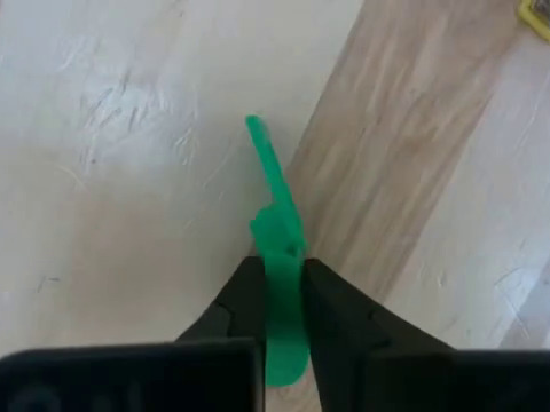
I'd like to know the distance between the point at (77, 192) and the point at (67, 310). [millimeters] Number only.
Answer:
35
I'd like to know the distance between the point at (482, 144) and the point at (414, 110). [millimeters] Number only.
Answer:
24
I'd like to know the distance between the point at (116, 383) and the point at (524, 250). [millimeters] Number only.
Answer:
127
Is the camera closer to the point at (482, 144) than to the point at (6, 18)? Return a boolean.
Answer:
False
